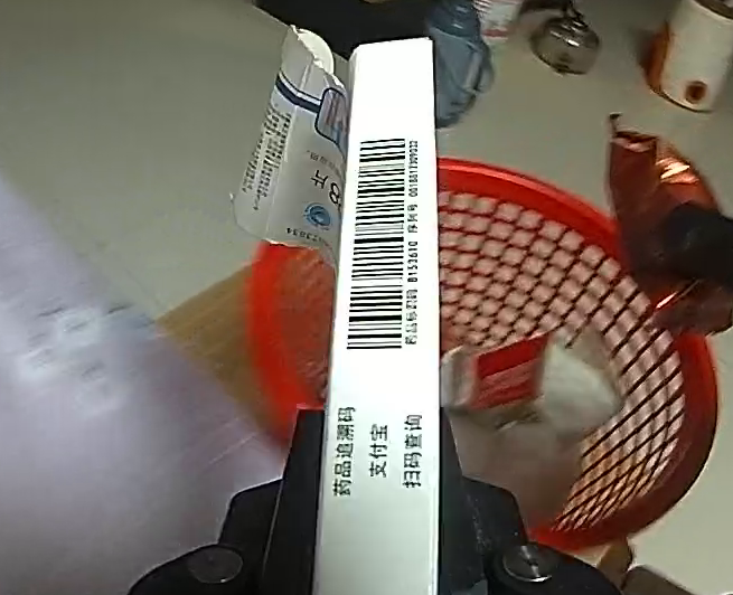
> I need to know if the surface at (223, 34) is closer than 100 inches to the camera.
yes
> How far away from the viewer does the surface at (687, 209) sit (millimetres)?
approx. 157 millimetres
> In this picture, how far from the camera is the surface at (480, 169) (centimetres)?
approx. 34.0 centimetres
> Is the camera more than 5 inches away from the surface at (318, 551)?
no
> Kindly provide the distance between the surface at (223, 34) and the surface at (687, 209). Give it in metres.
approx. 2.038 metres
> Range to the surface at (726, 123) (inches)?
approx. 91.0 inches
